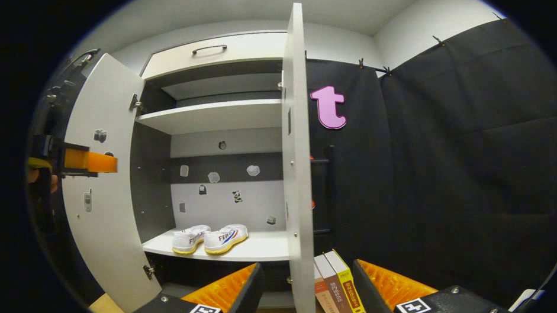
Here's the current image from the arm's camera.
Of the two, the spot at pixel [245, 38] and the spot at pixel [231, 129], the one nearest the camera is the spot at pixel [245, 38].
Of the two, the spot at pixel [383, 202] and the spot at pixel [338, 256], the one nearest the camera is the spot at pixel [338, 256].
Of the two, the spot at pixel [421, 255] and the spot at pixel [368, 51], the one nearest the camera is the spot at pixel [421, 255].
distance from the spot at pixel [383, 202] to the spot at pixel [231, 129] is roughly 849 millimetres
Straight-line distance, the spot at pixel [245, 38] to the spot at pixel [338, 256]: 874 millimetres.
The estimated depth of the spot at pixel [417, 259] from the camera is 630 millimetres.
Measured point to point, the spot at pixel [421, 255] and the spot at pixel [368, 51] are 2201 millimetres apart.
